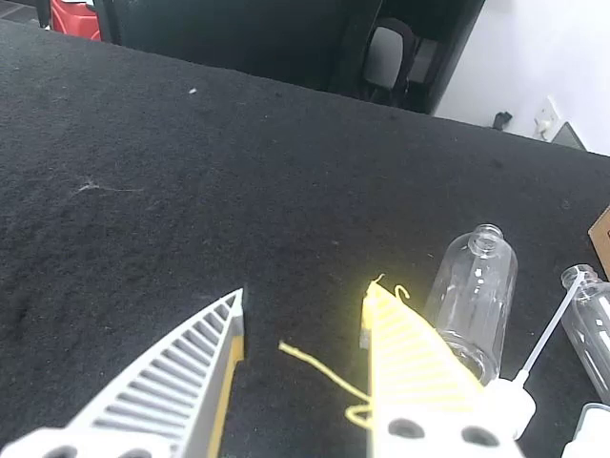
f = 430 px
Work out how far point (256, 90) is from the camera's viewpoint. ~16.1 inches
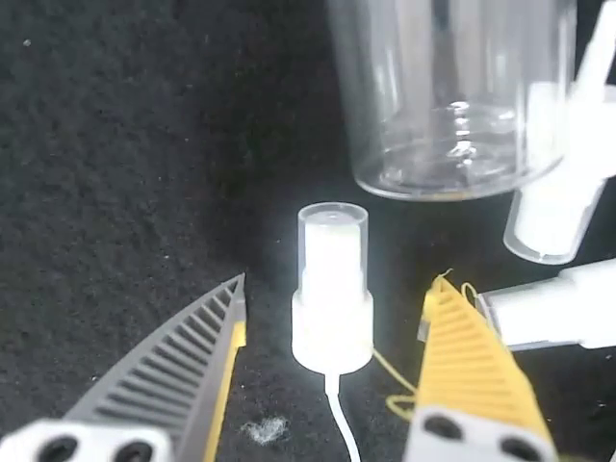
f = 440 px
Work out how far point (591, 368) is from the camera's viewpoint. ~5.4 inches
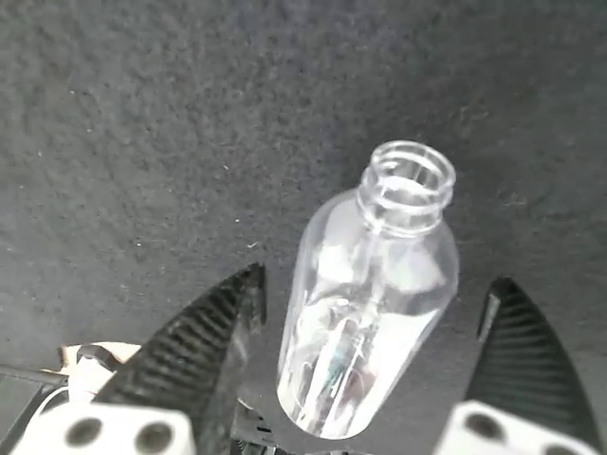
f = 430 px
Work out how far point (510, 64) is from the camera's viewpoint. ~3.6 inches
